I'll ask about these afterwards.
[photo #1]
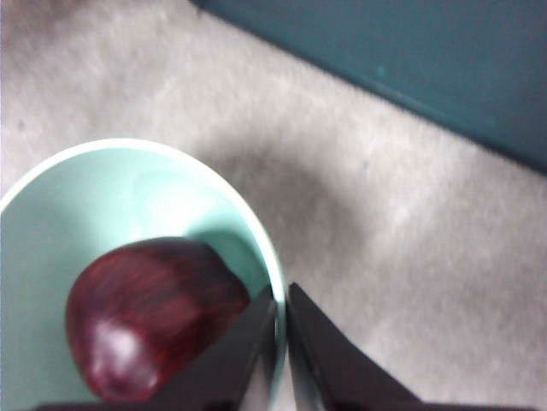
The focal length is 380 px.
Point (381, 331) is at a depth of 6.1 inches.
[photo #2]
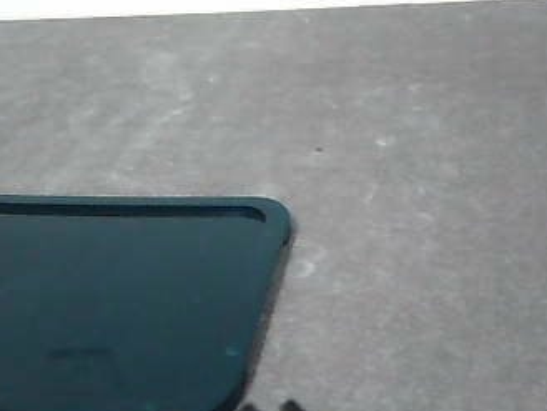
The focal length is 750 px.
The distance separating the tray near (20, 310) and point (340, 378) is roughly 6.0 inches.
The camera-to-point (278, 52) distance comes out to 24.5 inches.
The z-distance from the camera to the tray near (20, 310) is 13.5 inches.
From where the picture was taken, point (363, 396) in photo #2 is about 11.1 inches away.
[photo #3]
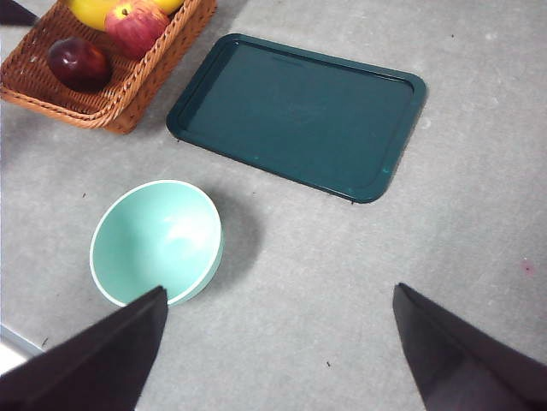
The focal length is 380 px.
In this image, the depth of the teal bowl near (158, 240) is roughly 15.7 inches.
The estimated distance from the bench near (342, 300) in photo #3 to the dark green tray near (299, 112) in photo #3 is 8.4 inches.
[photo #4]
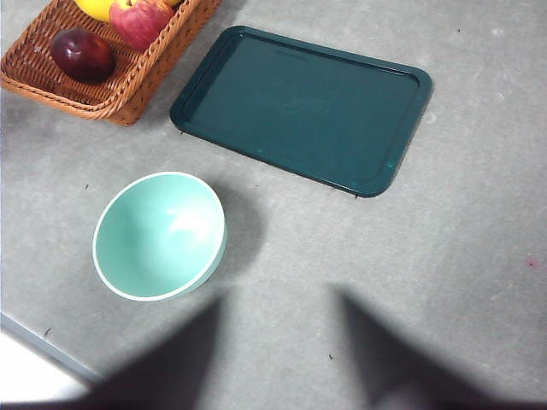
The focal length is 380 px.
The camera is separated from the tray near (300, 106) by 17.1 inches.
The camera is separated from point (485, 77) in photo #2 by 21.2 inches.
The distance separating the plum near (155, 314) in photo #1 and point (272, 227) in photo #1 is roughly 2.8 inches.
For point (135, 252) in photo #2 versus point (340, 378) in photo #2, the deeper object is point (135, 252) in photo #2.
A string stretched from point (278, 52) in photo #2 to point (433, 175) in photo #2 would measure 9.5 inches.
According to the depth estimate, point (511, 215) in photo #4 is 13.8 inches from the camera.
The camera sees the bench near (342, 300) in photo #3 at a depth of 13.7 inches.
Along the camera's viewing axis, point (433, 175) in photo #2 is 16.7 inches out.
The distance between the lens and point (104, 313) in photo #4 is 14.8 inches.
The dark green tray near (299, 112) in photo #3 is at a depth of 17.2 inches.
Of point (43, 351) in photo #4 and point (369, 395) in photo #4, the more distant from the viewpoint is point (43, 351) in photo #4.
